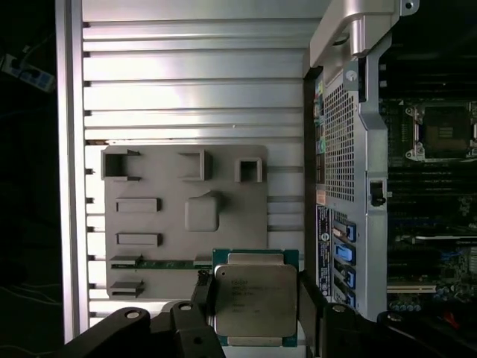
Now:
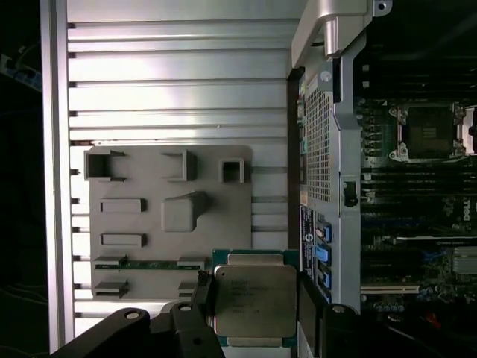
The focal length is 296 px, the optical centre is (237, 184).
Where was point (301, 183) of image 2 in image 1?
[317, 183]
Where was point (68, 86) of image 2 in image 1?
[83, 86]
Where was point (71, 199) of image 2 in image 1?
[86, 199]
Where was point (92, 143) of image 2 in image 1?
[107, 143]
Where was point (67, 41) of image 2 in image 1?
[82, 40]
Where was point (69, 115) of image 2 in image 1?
[84, 115]
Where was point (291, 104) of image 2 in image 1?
[307, 104]
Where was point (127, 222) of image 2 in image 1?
[142, 222]
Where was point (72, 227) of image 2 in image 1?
[87, 227]
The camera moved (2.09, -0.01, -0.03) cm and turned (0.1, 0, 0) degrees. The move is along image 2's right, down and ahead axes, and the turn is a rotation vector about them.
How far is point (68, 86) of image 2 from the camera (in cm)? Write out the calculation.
In image 1: (83, 86)
Lens distortion: small
With the camera's turn undone = (83, 86) rotated by (-0.1, 0, 0) degrees = (83, 87)
Disparity in x = 83 - 68 = 15 px
Pixels from centre = 83 - 237 = -154 px
Depth = (focal length · move right - pixels from centre · move ahead) / disparity = (296 · 2.09 - (-154) · (-0.03)) / 15 = (618.64 - 4.62) / 15 = 614.02 / 15 = 40.9 cm
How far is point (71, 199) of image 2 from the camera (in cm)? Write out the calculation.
In image 1: (86, 199)
Lens distortion: small
With the camera's turn undone = (86, 199) rotated by (-0.1, 0, 0) degrees = (86, 200)
Disparity in x = 86 - 71 = 15 px
Pixels from centre = 86 - 237 = -151 px
Depth = (focal length · move right - pixels from centre · move ahead) / disparity = (296 · 2.09 - (-151) · (-0.03)) / 15 = (618.64 - 4.53) / 15 = 614.11 / 15 = 40.9 cm
